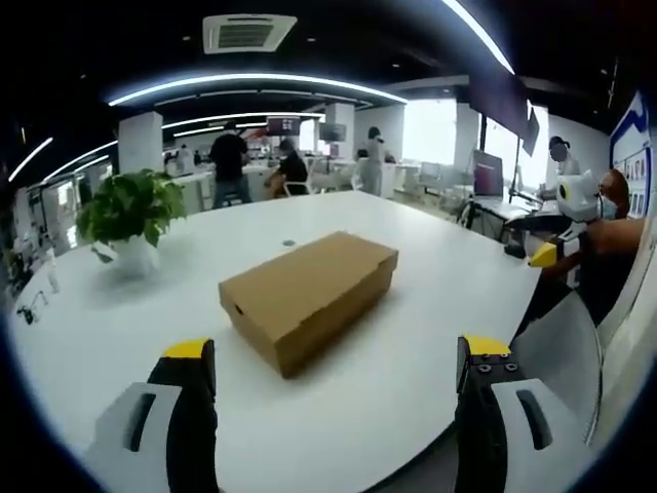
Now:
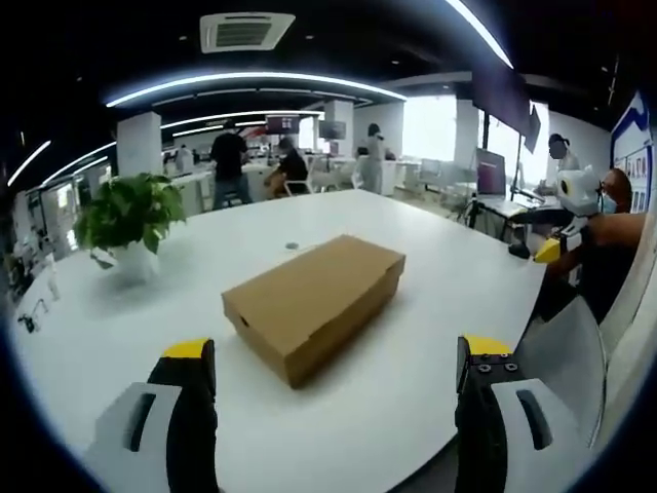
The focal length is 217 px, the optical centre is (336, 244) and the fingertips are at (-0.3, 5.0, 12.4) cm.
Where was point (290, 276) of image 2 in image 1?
[285, 269]
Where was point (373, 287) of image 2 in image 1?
[365, 278]
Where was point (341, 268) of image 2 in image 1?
[334, 261]
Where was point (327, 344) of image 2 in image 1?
[320, 333]
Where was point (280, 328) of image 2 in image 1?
[273, 315]
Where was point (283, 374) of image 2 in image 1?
[275, 362]
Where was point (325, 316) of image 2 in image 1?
[317, 304]
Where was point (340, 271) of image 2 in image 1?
[333, 264]
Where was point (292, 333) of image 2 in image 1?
[283, 321]
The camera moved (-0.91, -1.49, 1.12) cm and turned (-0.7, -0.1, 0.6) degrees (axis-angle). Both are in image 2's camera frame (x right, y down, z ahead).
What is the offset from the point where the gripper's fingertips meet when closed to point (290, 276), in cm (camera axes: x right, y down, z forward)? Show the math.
Same point in image 1: (285, 269)
Lens distortion: small
Without the rotation = (285, 269) rotated by (0.7, 0.1, -0.6) degrees = (286, 267)
Disparity in y = 267 − 276 = -9 px, too small to triangulate
Depth ≈ 33.9 cm
Right of the camera ≈ -7.4 cm
Down from the camera ≈ 5.1 cm
Offset = (right, down, depth) − fingertips = (-7.4, 5.1, 33.9) − (-0.3, 5.0, 12.4) = (-7.1, 0.1, 21.5) cm
Would closing now pinch that exact spot? no
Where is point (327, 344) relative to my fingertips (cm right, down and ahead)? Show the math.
Same point in image 1: (320, 333)
Lens distortion: too large to triangulate
Depth ≈ 27.5 cm
Right of the camera ≈ -1.2 cm
Down from the camera ≈ 13.7 cm
Offset = (right, down, depth) − fingertips = (-1.2, 13.7, 27.5) − (-0.3, 5.0, 12.4) = (-0.9, 8.7, 15.1) cm
Would closing now pinch that exact spot? no
